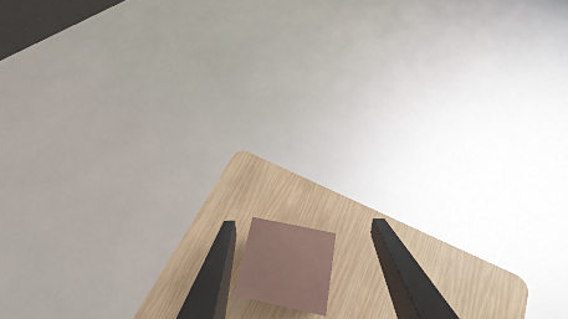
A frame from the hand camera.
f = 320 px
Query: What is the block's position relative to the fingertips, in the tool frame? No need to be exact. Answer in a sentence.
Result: It needs 4 mm to the left, 96 mm down and 62 mm forward.
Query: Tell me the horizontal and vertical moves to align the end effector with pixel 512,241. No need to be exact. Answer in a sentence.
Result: It needs 225 mm to the right and 137 mm down.
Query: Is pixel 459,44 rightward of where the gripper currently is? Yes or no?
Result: yes
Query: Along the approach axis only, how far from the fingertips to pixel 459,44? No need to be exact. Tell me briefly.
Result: About 338 mm, forward only.
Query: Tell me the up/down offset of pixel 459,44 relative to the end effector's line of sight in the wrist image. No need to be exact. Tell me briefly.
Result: Target offset 19 mm up.
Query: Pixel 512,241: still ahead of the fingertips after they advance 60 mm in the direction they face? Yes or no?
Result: yes
